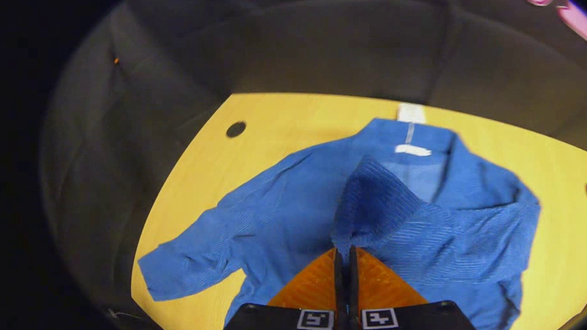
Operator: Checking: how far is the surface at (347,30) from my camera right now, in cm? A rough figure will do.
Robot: About 27 cm from the camera.
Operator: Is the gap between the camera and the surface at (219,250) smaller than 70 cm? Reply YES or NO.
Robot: YES.
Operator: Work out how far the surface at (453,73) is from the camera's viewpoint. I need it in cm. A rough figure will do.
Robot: Roughly 24 cm from the viewpoint.
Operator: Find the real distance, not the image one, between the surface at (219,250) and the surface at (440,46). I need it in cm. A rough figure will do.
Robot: It's about 52 cm.
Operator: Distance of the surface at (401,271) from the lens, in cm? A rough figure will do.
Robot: 19 cm, roughly.
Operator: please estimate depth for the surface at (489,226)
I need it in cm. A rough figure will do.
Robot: 17 cm, roughly.
